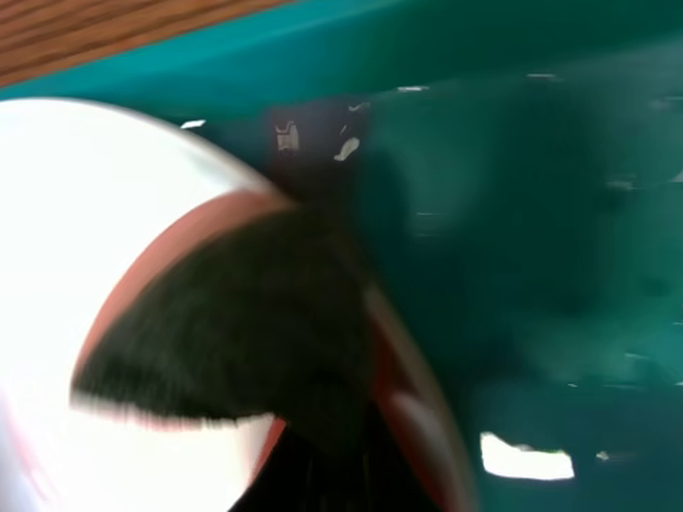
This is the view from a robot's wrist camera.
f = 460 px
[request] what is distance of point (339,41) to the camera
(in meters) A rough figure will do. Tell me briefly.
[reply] Around 0.09m.
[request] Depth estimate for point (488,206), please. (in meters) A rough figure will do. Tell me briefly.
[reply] Approximately 0.09m.
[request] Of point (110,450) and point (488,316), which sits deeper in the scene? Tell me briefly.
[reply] Point (110,450) sits farther back.
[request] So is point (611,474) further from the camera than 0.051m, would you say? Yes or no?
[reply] yes
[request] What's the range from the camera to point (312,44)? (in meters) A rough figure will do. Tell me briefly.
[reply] Depth: 0.09m.
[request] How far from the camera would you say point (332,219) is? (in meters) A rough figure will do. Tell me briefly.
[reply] Close to 0.10m.
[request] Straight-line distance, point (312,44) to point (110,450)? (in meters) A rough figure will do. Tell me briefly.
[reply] 0.13m
